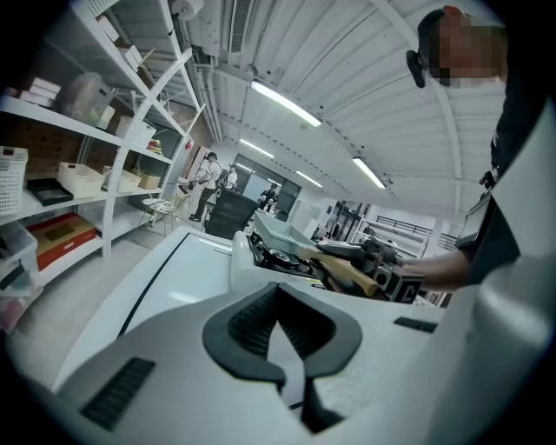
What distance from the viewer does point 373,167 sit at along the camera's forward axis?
8.366 ft

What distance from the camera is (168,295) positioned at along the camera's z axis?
0.174m

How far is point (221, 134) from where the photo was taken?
11.657ft

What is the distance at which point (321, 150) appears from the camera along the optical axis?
303.4 centimetres

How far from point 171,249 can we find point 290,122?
312.9 centimetres

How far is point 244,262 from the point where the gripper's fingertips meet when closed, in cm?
18.6

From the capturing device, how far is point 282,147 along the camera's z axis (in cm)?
373.8

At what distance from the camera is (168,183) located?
65.58 inches

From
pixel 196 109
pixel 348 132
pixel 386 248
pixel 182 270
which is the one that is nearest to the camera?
pixel 386 248

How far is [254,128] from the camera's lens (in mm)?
3193

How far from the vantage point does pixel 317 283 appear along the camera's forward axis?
0.321 meters

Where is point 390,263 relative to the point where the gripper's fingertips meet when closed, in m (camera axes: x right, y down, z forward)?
(0.182, 0.017, 0.063)

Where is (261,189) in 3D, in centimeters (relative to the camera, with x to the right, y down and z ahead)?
(-50.7, -113.8, 449.8)

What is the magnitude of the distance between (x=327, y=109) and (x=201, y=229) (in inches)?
122.85

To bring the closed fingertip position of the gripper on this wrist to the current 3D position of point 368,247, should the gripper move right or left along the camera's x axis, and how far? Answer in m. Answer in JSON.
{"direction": "right", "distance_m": 0.168}

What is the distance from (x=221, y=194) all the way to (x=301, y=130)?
2.442 metres

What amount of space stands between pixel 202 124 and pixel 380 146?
4.238 metres

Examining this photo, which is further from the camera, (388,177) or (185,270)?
(388,177)

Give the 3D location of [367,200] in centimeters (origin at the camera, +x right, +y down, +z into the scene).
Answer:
(312.5, -72.6, 393.7)

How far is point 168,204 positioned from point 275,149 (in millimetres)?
3388

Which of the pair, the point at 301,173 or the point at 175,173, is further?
the point at 301,173

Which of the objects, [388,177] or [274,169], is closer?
[388,177]

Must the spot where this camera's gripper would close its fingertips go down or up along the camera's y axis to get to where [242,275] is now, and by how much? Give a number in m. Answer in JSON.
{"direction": "down", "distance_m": 0.060}

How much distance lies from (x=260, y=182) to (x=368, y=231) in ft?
12.698

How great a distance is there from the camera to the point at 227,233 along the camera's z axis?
1.607 m

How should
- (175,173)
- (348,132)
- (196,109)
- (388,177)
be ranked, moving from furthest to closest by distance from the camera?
(388,177) → (348,132) → (175,173) → (196,109)

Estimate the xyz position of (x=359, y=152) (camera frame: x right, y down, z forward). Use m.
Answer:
(1.783, -1.490, 2.369)
